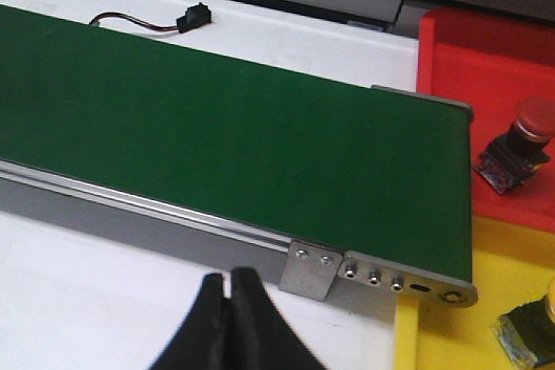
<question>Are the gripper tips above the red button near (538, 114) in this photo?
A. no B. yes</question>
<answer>A. no</answer>
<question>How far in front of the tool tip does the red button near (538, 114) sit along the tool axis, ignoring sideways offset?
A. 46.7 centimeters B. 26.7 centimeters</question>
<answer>B. 26.7 centimeters</answer>
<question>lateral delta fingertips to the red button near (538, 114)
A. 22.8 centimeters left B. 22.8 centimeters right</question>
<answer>B. 22.8 centimeters right</answer>
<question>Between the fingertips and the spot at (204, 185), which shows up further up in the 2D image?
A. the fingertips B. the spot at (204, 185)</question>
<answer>B. the spot at (204, 185)</answer>
